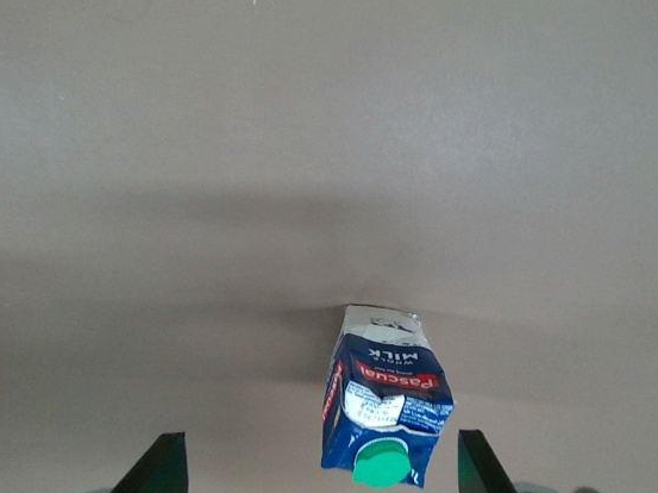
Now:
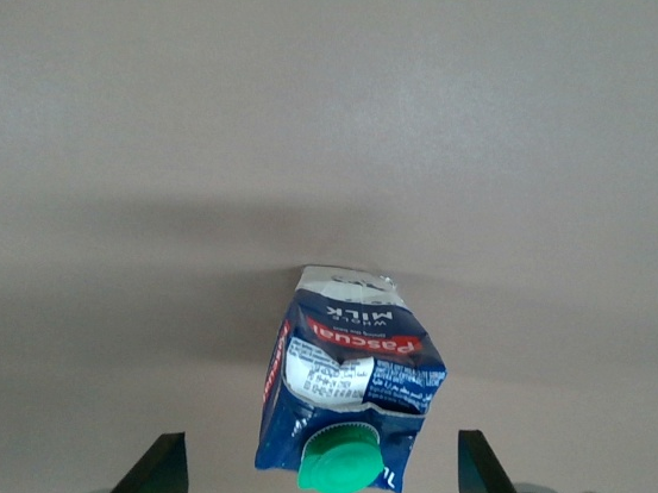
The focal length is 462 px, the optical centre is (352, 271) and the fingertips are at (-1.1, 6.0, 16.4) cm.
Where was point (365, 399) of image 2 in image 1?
[398, 422]
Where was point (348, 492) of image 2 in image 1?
[386, 485]
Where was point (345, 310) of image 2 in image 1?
[382, 351]
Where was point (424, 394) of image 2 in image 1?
[438, 420]
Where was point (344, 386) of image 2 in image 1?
[384, 414]
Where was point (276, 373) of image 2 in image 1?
[333, 399]
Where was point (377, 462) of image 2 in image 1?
[406, 466]
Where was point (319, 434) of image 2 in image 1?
[367, 445]
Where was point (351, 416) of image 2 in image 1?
[388, 434]
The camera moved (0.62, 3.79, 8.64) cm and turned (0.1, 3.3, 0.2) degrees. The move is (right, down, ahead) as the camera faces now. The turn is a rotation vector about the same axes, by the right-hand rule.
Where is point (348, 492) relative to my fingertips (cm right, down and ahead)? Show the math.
In image 1: (386, 485)
Lens distortion: small
Corrected for the turn = (386, 485) rotated by (-0.1, -3.3, -0.2) degrees = (360, 485)
Shift in x = 360 - 348 = 12 px
Pixels from centre = 360 - 352 = 8 px
Depth = (focal length * move right - pixels from centre * move ahead) / shift = (462 * 0.62 - 8 * 8.64) / 12 = (286.44 - 69.12) / 12 = 217.32 / 12 = 18.1 cm
Right of the camera = (x - centre x) * depth / focal length = (348 - 352) * 18.1 / 462 = -0.2 cm
Down from the camera = (y - centre y) * depth / focal length = (492 - 271) * 18.1 / 462 = 8.7 cm
Offset = (right, down, depth) - fingertips = (-0.2, 8.7, 18.1) - (-1.1, 6.0, 16.4) = (0.9, 2.7, 1.7) cm
Between the fingers? no
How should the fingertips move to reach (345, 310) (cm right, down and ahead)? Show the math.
In image 1: (382, 351)
Lens distortion: small
Corrected for the turn = (382, 351) rotated by (-0.1, -3.3, -0.2) degrees = (356, 352)
Shift in y = 352 - 310 = 42 px
Pixels from centre = 352 - 271 = 81 px
Depth = (focal length * move down - pixels from centre * move ahead) / shift = (462 * 3.79 - 81 * 8.64) / 42 = (1750.98 - 699.84) / 42 = 1051.14 / 42 = 25.0 cm
Right of the camera = (x - centre x) * depth / focal length = (345 - 352) * 25.0 / 462 = -0.4 cm
Down from the camera = (y - centre y) * depth / focal length = (310 - 271) * 25.0 / 462 = 2.1 cm
Offset = (right, down, depth) - fingertips = (-0.4, 2.1, 25.0) - (-1.1, 6.0, 16.4) = (0.7, -3.9, 8.6) cm
Between the fingers? no
